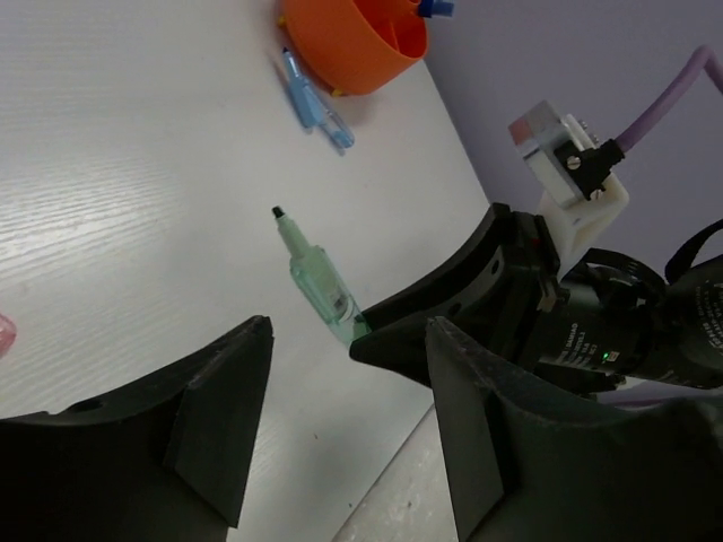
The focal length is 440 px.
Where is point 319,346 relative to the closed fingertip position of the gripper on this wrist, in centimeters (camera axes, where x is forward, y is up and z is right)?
(22.9, -4.3, -3.3)

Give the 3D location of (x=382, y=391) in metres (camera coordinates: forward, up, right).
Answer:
(0.421, -0.109, 0.017)

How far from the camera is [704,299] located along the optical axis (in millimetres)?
193

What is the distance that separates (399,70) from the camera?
464 millimetres

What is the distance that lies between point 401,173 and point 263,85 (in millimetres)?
203

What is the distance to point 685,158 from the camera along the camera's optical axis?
0.606 metres

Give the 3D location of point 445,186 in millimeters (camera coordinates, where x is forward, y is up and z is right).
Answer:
(628, 129, 115)

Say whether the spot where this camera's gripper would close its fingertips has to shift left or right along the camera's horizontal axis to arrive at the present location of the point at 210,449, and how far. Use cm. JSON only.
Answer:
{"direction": "left", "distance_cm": 2.7}

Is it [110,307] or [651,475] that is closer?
[651,475]

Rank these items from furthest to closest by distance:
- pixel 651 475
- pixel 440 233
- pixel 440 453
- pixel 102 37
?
pixel 440 233 > pixel 440 453 > pixel 102 37 > pixel 651 475

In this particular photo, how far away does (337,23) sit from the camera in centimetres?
40.9

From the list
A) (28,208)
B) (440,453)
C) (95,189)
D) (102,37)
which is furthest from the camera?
(440,453)

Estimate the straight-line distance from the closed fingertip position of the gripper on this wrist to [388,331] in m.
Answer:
0.115

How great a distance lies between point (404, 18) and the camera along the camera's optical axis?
451 millimetres

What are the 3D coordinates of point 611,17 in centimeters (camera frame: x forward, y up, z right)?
(59.4, 35.4, 33.6)

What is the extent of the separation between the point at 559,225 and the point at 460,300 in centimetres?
6.1

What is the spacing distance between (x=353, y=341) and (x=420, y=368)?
4.5 centimetres

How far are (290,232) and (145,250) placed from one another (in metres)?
0.115

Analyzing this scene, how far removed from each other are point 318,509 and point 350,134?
0.351m

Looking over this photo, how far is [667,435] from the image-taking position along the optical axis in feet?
0.117

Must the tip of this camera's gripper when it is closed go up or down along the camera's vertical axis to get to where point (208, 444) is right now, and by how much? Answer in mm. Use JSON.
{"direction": "down", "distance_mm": 18}

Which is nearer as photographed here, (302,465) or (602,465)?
(602,465)

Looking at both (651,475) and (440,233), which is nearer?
(651,475)

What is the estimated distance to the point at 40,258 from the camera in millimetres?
246

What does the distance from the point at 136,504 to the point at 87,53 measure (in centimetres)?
33.6

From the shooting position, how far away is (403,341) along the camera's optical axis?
0.261 metres

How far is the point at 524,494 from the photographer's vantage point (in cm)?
6.3
